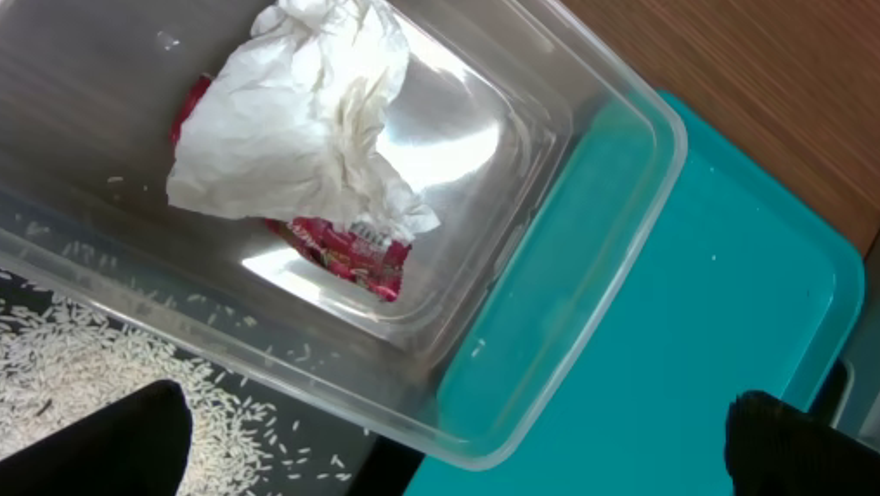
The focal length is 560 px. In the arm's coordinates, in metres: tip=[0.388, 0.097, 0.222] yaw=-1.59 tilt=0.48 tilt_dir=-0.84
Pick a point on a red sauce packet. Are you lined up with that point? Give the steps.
Red sauce packet: pixel (352, 254)
Going straight down, the gripper lands at: (322, 233)
Gap right in the image: about 0.014 m
Gap up in the image: about -0.012 m
Image right, in the arm's axes = (cos(yaw), sin(yaw)) = (cos(-1.59), sin(-1.59)) = (-0.019, -1.000)
Image up, in the arm's axes = (-sin(yaw), cos(yaw)) = (1.000, -0.019)
Move = gap right * image right + gap up * image up = 0.014 * (-0.019, -1.000) + (-0.012) * (1.000, -0.019) = (-0.012, -0.014) m
Goal = tip + move = (0.388, 0.097) + (-0.012, -0.014) = (0.376, 0.083) m
Length of the move = sqrt((-0.012)^2 + (-0.014)^2) = 0.018 m
Lined up (within 0.02 m)? 0.018 < 0.02, so yes
